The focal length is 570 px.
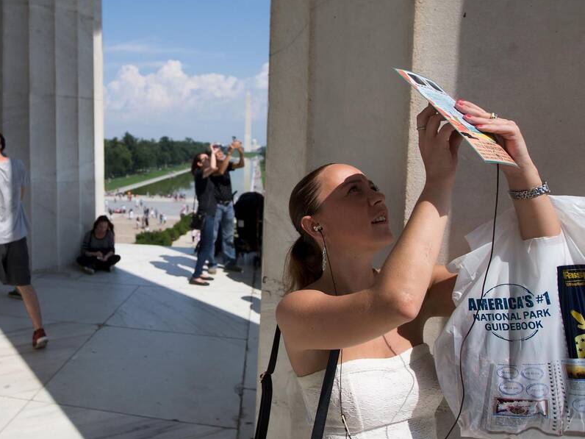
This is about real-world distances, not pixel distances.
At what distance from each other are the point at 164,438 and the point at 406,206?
8.84 ft

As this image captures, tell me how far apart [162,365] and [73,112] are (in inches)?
197

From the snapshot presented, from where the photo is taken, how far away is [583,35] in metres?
1.87

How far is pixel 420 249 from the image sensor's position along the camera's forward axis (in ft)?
4.52

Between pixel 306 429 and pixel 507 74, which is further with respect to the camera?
pixel 306 429

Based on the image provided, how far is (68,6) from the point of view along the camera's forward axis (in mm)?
8290

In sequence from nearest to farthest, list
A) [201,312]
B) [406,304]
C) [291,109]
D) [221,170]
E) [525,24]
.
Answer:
[406,304]
[525,24]
[291,109]
[201,312]
[221,170]

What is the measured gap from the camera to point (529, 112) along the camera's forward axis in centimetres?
193

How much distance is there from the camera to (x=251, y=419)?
13.8ft

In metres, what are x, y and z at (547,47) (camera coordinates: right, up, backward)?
(0.84, 0.57, -1.90)

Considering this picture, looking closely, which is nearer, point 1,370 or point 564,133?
point 564,133

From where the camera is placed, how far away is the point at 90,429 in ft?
12.9

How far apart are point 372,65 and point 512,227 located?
82 centimetres

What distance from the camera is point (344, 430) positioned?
1.64m

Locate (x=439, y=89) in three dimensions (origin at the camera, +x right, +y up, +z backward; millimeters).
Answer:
(391, 345, -1516)

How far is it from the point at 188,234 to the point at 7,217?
3401cm

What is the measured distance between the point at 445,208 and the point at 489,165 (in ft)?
2.24

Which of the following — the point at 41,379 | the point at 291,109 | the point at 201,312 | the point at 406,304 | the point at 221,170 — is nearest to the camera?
the point at 406,304

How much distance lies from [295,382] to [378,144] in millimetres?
1128

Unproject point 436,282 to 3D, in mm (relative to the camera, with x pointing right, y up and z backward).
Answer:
(463, -200, -1841)

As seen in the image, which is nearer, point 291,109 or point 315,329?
point 315,329

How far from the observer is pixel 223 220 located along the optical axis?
8667mm

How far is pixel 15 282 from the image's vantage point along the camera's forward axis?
5.26 meters
